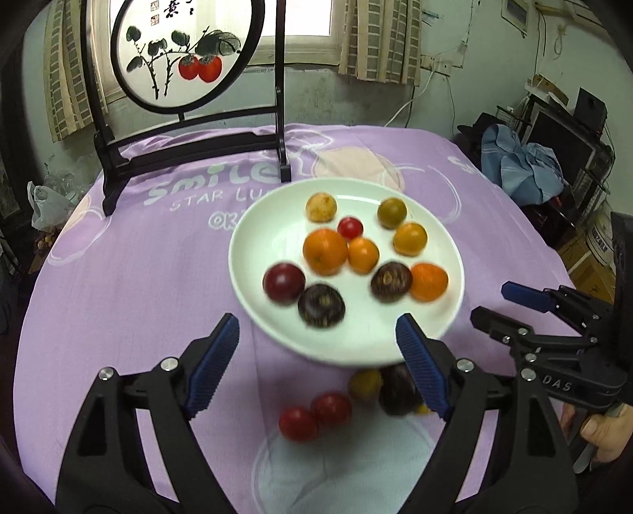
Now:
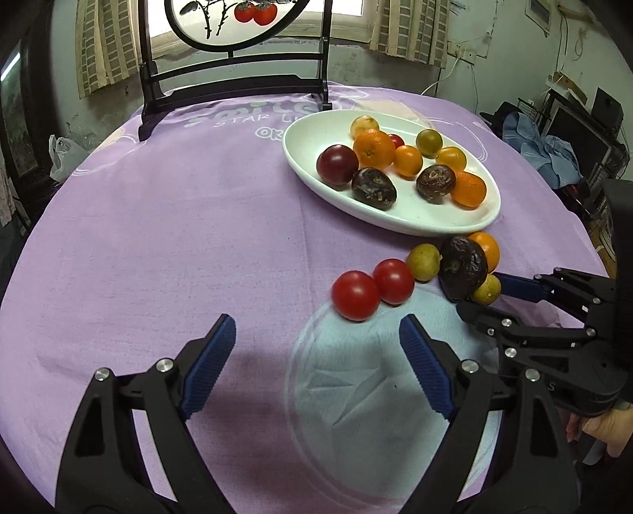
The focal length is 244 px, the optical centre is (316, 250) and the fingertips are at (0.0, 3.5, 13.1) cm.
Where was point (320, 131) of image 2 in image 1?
[271, 220]
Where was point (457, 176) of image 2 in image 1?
[414, 273]
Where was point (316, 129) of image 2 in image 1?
[267, 219]
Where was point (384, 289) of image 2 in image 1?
[323, 419]
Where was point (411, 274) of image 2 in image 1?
[350, 401]
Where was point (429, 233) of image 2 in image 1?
[369, 365]
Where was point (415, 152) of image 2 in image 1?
[370, 246]
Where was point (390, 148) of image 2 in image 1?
[341, 248]
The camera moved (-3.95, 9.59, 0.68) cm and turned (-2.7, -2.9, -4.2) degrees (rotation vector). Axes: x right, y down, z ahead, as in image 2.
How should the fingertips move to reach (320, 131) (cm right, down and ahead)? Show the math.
Same point in image 1: (271, 220)
Lens distortion: too large to triangulate
Depth ≈ 28.8 cm
Right of the camera ≈ 0.5 cm
Down from the camera ≈ -15.5 cm
Offset = (right, down, depth) − fingertips = (0.5, -15.5, 28.8) − (0.0, 3.5, 13.1) = (0.5, -19.0, 15.7) cm
If I closed now, would that point be between the fingertips? no
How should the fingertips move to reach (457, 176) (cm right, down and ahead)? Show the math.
Same point in image 1: (414, 273)
Lens distortion: too large to triangulate
Depth ≈ 21.4 cm
Right of the camera ≈ 14.6 cm
Down from the camera ≈ -7.7 cm
Offset = (right, down, depth) − fingertips = (14.6, -7.7, 21.4) − (0.0, 3.5, 13.1) = (14.6, -11.2, 8.3) cm
If I closed now, would that point be between the fingertips? no
